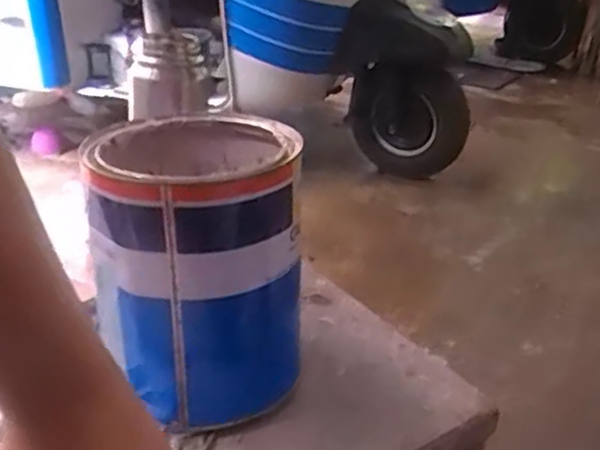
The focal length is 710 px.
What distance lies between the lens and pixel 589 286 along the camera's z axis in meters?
2.007

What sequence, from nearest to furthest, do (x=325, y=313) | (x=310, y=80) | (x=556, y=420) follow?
(x=325, y=313) < (x=556, y=420) < (x=310, y=80)

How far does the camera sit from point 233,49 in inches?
94.24

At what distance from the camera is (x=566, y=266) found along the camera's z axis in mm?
2088

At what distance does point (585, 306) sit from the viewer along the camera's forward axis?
6.374 feet

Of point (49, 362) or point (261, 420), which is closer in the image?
point (49, 362)

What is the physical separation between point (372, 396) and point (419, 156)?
214.7cm

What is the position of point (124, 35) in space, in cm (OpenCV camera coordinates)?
(-68.3, -73.8, 273.1)

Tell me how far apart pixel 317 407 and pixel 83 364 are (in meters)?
0.289

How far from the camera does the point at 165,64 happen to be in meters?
0.687

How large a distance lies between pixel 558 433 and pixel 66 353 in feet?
4.871

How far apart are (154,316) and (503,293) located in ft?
5.485

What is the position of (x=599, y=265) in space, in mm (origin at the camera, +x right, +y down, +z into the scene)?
(887, 118, 2086)

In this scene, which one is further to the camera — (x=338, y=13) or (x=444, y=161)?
(x=444, y=161)

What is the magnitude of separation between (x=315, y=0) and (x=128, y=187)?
192.0 cm

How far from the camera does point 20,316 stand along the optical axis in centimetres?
34.9

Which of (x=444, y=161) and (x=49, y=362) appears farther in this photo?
(x=444, y=161)

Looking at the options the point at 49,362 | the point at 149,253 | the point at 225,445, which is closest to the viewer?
the point at 49,362

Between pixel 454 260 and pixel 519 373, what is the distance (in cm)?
55.6

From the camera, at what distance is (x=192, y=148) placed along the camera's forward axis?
0.620 m

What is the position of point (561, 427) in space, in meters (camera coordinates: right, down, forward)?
(0.593, 0.458, 1.610)

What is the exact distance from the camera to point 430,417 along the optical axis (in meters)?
0.586

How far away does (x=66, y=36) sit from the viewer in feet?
8.784
